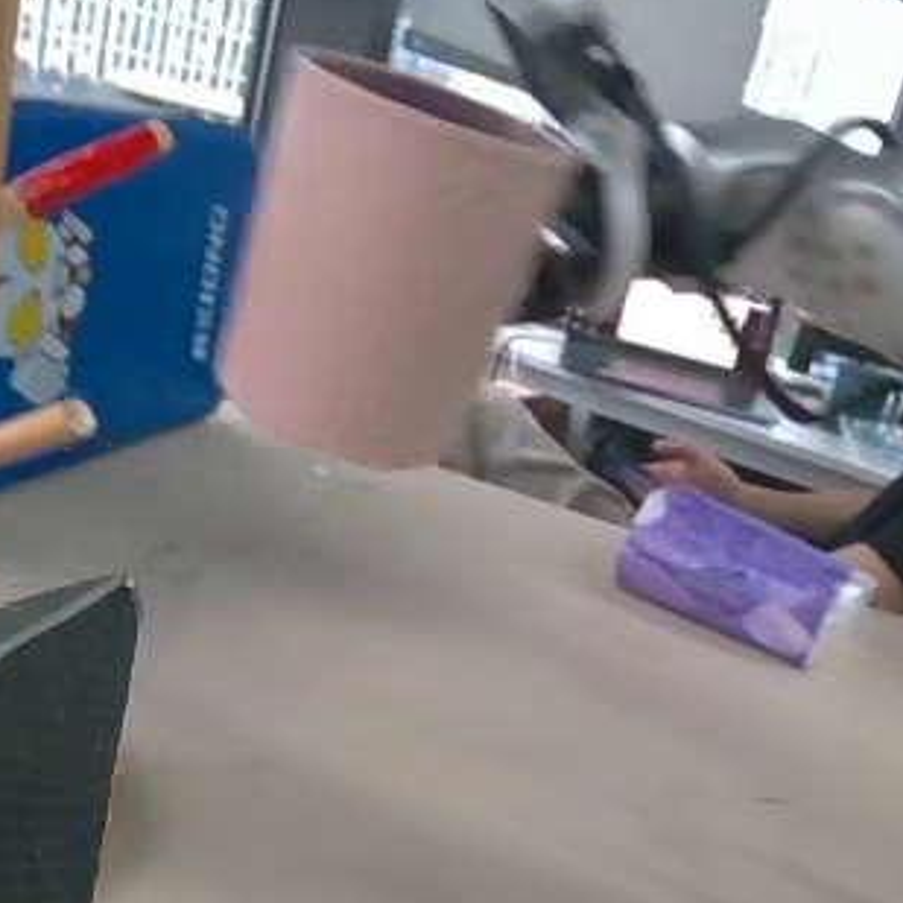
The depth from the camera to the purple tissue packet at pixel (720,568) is 65.5 centimeters.
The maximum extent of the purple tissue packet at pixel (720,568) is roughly 12.4 centimeters.
